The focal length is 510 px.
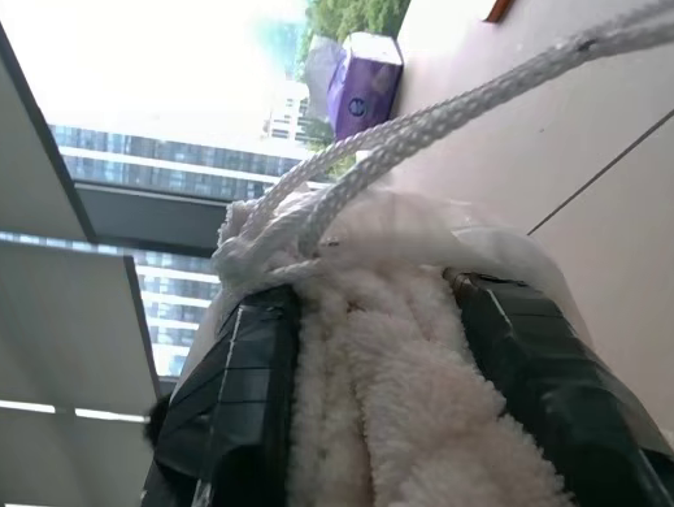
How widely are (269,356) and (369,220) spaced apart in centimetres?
3.8

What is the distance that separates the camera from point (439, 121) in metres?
0.079

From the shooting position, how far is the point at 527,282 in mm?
88

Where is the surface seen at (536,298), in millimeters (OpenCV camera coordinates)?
(28, 6, 74)

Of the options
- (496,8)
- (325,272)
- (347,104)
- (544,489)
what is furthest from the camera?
(347,104)

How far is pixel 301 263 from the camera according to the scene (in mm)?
82

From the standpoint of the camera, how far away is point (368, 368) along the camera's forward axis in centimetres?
6.7

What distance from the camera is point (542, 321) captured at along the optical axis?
2.69 inches

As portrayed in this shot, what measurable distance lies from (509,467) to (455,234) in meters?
0.044

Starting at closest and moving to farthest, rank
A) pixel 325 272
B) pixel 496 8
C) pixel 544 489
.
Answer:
pixel 544 489, pixel 325 272, pixel 496 8

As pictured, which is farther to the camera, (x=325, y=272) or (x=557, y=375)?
(x=325, y=272)

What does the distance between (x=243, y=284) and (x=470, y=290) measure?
36mm

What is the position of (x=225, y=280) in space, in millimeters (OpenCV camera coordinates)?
(-18, 4, 82)

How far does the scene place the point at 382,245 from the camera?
0.089 metres

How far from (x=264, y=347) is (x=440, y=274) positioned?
38 millimetres

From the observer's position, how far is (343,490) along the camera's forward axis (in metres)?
0.059

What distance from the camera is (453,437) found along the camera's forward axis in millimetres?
59

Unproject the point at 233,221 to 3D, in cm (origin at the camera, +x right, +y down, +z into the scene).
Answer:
(-1.9, -0.6, 9.5)

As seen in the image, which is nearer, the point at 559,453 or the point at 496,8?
the point at 559,453

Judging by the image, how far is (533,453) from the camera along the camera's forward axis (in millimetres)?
57
